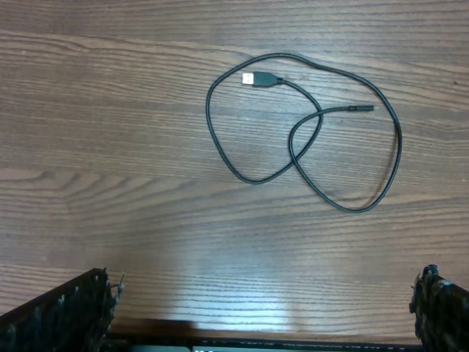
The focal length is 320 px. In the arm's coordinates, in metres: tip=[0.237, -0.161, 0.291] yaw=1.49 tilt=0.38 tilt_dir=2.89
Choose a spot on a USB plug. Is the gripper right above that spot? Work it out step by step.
USB plug: pixel (265, 79)
Going straight down, the gripper lands at: (250, 184)
Error right in the picture ≈ 0.017 m
Error up in the picture ≈ 0.125 m
Picture right, in the arm's axes = (cos(yaw), sin(yaw)) = (cos(1.49), sin(1.49)) = (0.081, 0.997)
Picture up, in the arm's axes = (-sin(yaw), cos(yaw)) = (-0.997, 0.081)
Move = error right * picture right + error up * picture up = 0.017 * (0.081, 0.997) + 0.125 * (-0.997, 0.081) = (-0.123, 0.027) m
Target = tip + move = (0.237, -0.161) + (-0.123, 0.027) = (0.114, -0.134) m
Length of the move = sqrt((-0.123)^2 + 0.027^2) = 0.126 m
Lined up (within 0.02 m)? 0.126 >= 0.02, so no
